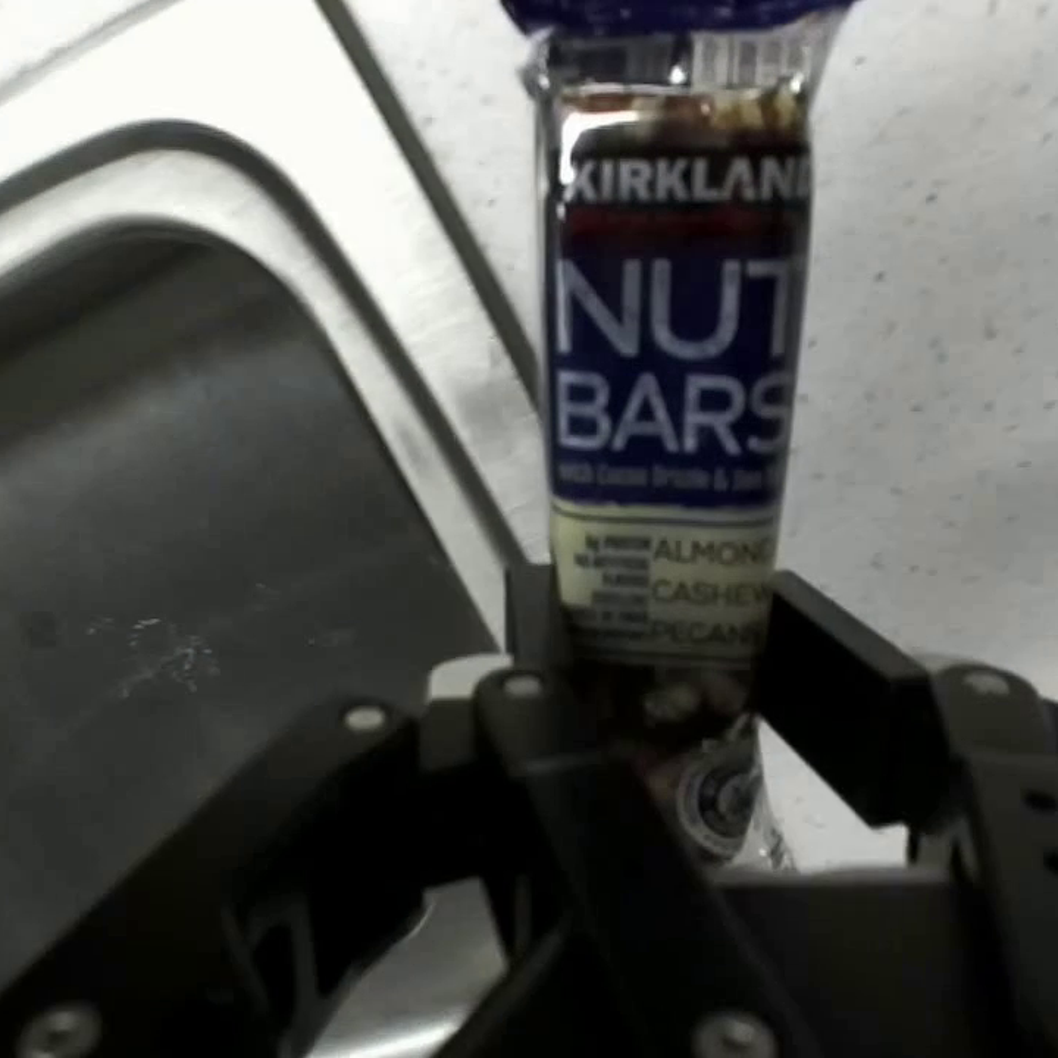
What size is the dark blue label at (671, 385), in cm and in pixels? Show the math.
Actual size ≈ 3.2 cm
Endpoints: (670, 505), (673, 254)
Size in pixels = √((673 - 670)² + (505 - 254)²) = 251 px
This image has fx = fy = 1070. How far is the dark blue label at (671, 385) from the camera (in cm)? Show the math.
Distance from the camera = focal length × actual size / size in pixels = 1070 × 3.2 / 251 = 13.6 cm
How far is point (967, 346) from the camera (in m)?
0.274
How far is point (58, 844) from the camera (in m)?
0.538
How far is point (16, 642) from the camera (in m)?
0.498
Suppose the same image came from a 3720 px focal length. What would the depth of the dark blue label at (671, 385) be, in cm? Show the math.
Distance from the camera = focal length × actual size / size in pixels = 3720 × 3.2 / 251 = 47.4 cm
